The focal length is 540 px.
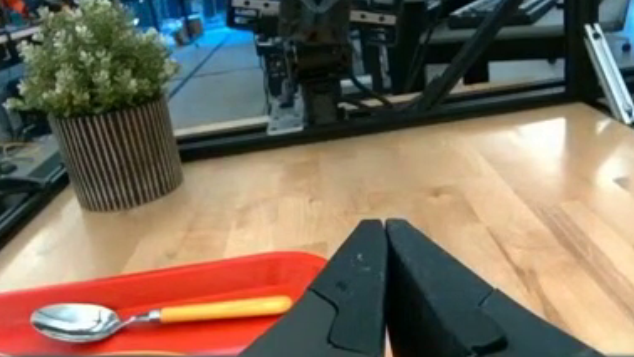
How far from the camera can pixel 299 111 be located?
0.833 m

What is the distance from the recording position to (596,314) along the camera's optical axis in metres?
0.353

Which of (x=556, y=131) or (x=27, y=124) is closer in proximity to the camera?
(x=556, y=131)

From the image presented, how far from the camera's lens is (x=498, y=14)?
2.333ft

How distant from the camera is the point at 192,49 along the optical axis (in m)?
5.624

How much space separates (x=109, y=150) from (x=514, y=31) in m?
0.717

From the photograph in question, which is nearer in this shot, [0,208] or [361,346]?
[361,346]

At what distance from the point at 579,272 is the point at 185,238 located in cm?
36.2

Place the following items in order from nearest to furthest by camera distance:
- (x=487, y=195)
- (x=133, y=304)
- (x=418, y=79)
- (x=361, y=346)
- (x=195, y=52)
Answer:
(x=361, y=346)
(x=133, y=304)
(x=487, y=195)
(x=418, y=79)
(x=195, y=52)

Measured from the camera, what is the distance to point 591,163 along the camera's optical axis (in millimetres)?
562

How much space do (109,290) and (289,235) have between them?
0.165 metres

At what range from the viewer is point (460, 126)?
0.733m

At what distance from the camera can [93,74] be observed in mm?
575

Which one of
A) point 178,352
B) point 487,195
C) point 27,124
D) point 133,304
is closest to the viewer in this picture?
point 178,352

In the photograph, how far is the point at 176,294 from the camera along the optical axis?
447mm

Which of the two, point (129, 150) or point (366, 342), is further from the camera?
point (129, 150)

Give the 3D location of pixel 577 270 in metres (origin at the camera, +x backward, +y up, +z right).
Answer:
(-0.398, -0.068, 0.194)

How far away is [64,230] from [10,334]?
0.194 metres

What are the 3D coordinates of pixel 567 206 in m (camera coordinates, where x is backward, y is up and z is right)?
(-0.488, -0.026, 0.229)

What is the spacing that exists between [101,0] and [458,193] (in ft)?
1.460

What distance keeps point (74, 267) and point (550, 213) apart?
45.0 centimetres

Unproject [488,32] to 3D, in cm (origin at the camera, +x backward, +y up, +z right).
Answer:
(-72.0, 19.8, 23.3)

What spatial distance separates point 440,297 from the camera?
0.074 meters
